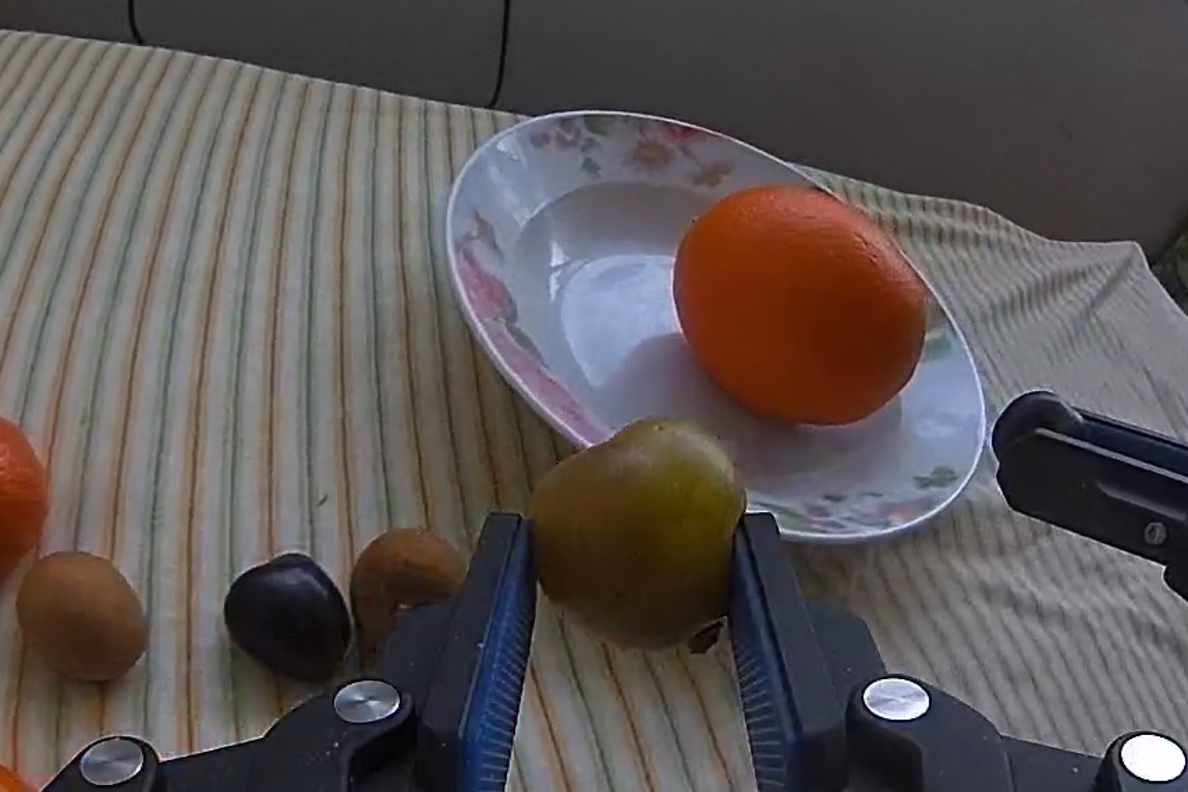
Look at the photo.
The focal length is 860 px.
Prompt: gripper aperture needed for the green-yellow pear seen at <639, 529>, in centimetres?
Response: 2.9

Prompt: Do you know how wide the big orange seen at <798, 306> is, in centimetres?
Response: 7.7

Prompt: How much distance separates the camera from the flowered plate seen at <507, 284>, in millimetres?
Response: 234

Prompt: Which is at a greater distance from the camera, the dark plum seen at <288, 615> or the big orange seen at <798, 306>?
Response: big orange

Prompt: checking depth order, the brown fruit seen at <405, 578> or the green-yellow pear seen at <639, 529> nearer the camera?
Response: green-yellow pear

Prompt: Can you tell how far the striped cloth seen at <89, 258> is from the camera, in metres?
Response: 0.207

